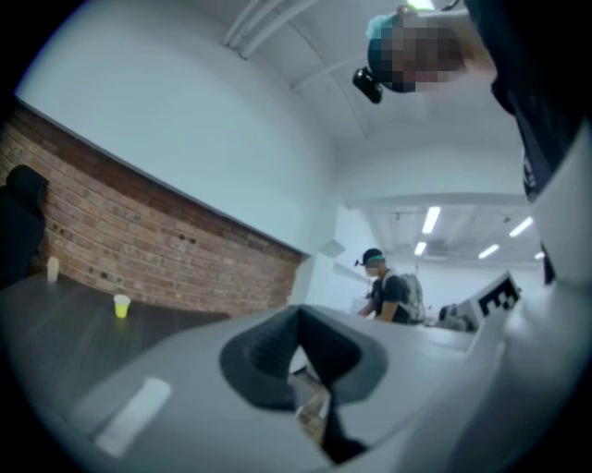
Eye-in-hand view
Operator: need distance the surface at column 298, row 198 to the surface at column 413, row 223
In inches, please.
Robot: It comes to 140 inches.
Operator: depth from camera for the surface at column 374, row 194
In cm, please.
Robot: It's roughly 132 centimetres from the lens.
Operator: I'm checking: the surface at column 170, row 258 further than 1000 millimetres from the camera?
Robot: no
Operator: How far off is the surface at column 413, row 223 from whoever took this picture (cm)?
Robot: The depth is 304 centimetres.
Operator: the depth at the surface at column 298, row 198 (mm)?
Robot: The surface at column 298, row 198 sits about 1235 millimetres away.
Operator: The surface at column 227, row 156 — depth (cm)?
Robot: About 73 centimetres.
